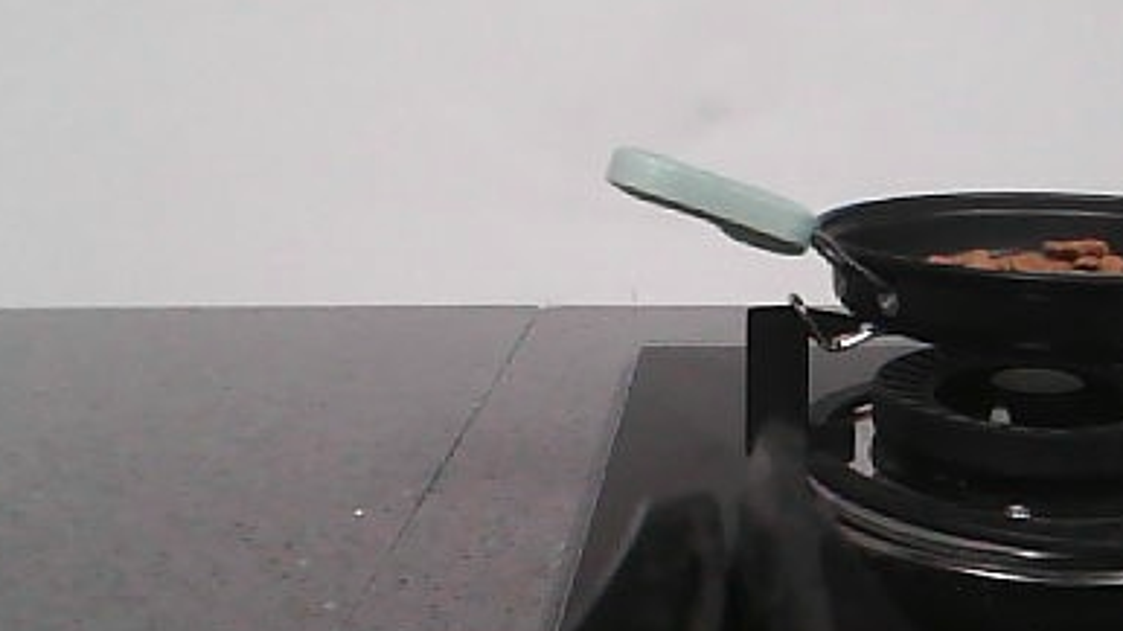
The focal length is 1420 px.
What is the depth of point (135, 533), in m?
0.462
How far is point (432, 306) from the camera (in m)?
0.760
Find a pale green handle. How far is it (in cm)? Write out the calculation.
Pixel: (711, 199)
Endpoints: (610, 168), (814, 236)
Apparent span = √((814 - 610)² + (236 - 168)²) = 215 px
Physical span ≈ 6.3 cm
Depth = focal length × physical span / apparent span = 1420 × 6.3 / 215 = 41.6 cm
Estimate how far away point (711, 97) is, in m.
0.730
